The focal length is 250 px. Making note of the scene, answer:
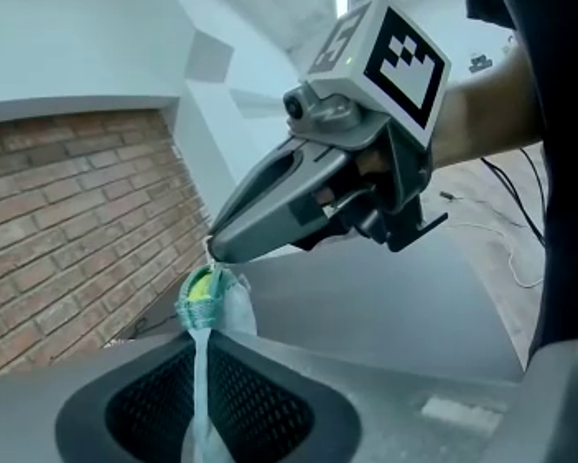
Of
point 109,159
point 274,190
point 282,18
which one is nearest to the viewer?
point 274,190

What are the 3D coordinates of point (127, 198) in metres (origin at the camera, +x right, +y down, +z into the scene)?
(-0.528, -0.105, 0.704)

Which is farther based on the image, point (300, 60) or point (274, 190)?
point (300, 60)

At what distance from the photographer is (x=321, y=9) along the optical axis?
11.439ft

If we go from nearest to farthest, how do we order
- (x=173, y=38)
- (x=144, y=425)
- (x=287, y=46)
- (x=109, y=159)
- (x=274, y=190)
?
(x=144, y=425)
(x=274, y=190)
(x=109, y=159)
(x=173, y=38)
(x=287, y=46)

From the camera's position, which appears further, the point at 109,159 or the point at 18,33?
the point at 109,159

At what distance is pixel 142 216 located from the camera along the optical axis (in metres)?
0.751

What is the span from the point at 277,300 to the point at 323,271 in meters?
0.126

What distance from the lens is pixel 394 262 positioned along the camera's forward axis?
20.44 inches

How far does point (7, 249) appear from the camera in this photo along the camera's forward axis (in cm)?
33.1

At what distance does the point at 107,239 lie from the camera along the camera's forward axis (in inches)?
23.88

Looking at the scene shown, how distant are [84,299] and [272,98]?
236.3cm

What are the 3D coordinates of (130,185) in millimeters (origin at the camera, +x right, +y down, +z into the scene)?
(-535, -156, 729)

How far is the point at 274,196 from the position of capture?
0.147 metres

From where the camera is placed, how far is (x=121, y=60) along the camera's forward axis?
2.016ft

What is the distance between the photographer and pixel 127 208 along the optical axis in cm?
69.7

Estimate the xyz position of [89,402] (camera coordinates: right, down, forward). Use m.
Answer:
(-0.047, 0.047, 0.045)

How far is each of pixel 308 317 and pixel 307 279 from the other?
0.428ft

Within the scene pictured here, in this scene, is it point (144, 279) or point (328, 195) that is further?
point (144, 279)

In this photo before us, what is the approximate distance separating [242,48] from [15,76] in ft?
7.235

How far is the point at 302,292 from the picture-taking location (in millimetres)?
544

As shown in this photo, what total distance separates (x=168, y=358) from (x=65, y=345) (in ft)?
2.084

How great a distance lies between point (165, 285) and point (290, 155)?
0.781 meters
